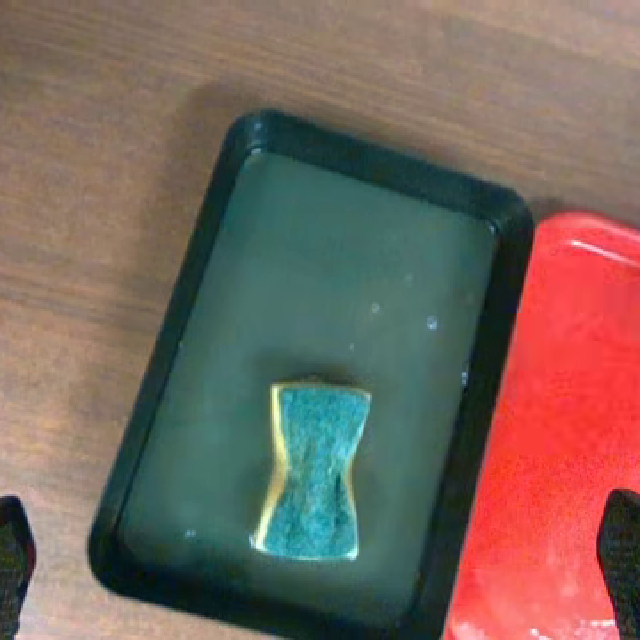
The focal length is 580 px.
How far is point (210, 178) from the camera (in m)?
0.340
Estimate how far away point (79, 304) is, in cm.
33.6
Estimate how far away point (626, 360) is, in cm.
37.4
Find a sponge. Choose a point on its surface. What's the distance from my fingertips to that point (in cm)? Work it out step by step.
Where the fingertips would meet: pixel (315, 525), depth ≈ 9.5 cm
Sponge: pixel (317, 466), depth ≈ 31.3 cm
Ahead = object depth − fingertip depth = 31.3 − 9.5 = 21.8 cm
Right of the fingertips ≈ -0.1 cm
Down from the fingertips ≈ 4.5 cm
Total distance = √(ahead² + right² + down²) = √(21.8² + (-0.1)² + 4.5²) = 22.3 cm
